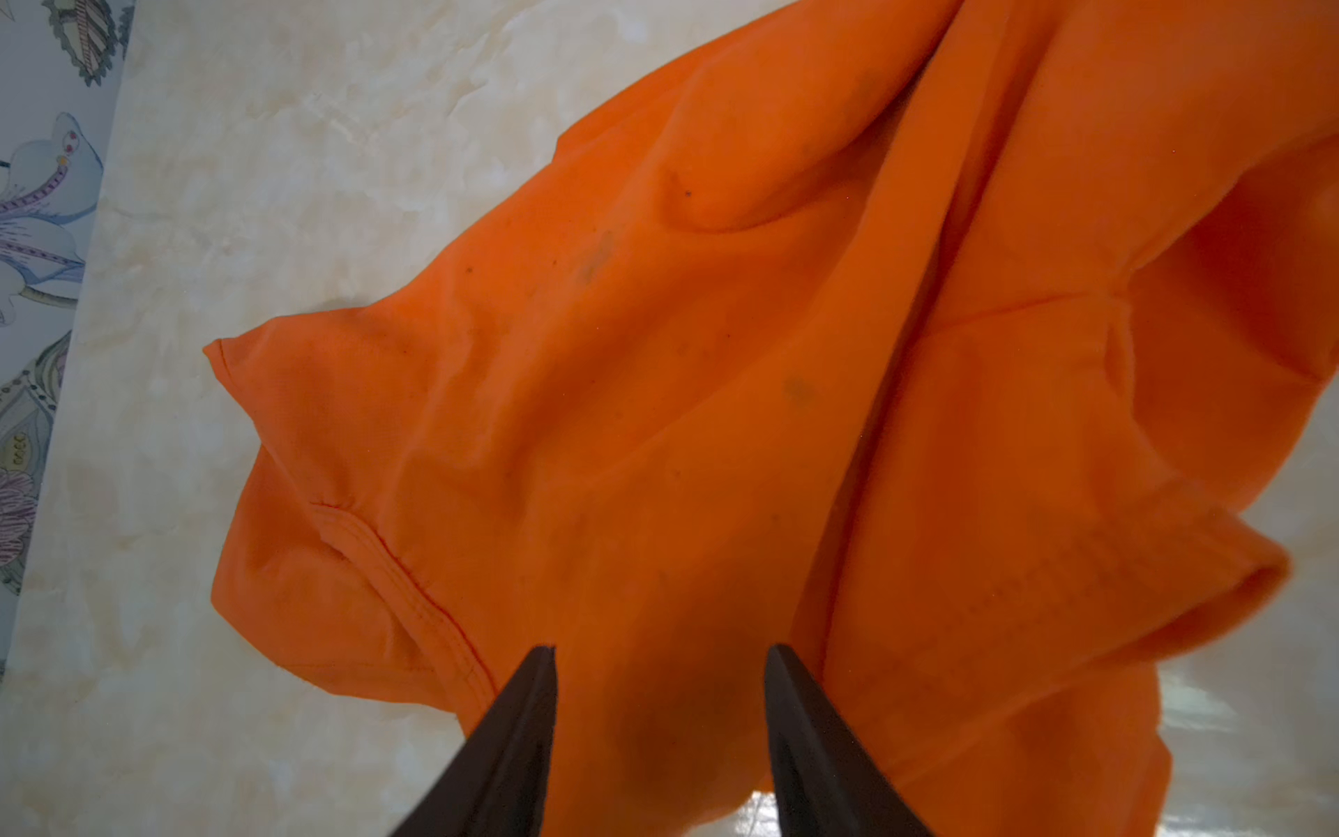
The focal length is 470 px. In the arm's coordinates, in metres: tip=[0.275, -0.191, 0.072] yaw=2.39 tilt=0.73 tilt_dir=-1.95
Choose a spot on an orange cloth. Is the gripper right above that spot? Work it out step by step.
Orange cloth: at (867, 370)
Spot straight below the gripper: (690, 646)
Error right in the image ≈ 0.044 m
Error up in the image ≈ 0.059 m
Image right, in the arm's axes = (cos(yaw), sin(yaw)) = (cos(2.39), sin(2.39)) = (-0.731, 0.683)
Image up, in the arm's axes = (-sin(yaw), cos(yaw)) = (-0.683, -0.731)
Move = error right × image right + error up × image up = 0.044 × (-0.731, 0.683) + 0.059 × (-0.683, -0.731) = (-0.072, -0.013) m
New position = tip + move = (0.275, -0.191) + (-0.072, -0.013) = (0.203, -0.204) m
Length of the move = √((-0.072)² + (-0.013)²) = 0.073 m
Lined up (within 0.02 m)? 0.073 ≥ 0.02, so no
